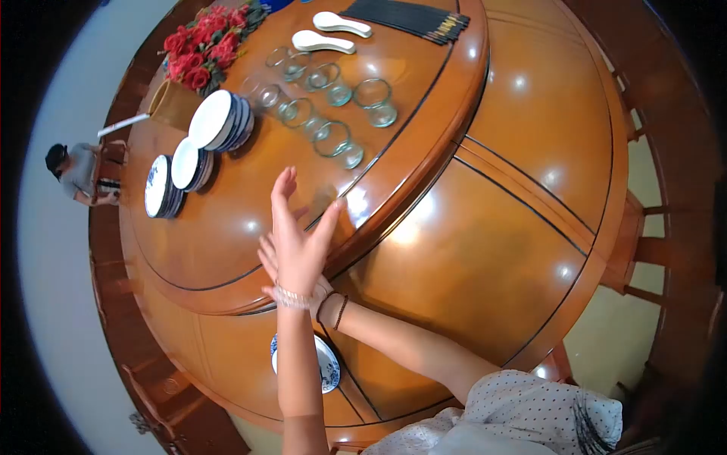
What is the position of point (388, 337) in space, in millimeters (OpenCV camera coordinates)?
(17, 138, 285)

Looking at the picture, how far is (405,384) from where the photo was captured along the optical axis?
0.362m

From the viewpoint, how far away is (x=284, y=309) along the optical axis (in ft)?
0.720

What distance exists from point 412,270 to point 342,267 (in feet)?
0.384

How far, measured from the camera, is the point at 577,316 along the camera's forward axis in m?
0.308

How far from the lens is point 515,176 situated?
33.5 cm

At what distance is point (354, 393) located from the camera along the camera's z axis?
1.300ft

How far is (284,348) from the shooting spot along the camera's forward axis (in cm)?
22.8

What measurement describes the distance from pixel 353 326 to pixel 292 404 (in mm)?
143

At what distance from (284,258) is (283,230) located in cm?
2.8

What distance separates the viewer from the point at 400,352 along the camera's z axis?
10.91 inches

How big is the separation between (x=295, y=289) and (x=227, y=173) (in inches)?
13.28

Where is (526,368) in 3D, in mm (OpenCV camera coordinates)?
(302, 271, 333)

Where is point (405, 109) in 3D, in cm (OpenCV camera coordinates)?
(4.5, -18.7, 31.7)

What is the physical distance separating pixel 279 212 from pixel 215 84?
554 millimetres

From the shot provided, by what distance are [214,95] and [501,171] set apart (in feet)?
1.726

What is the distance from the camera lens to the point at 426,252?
1.266 ft

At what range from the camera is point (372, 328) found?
0.958ft
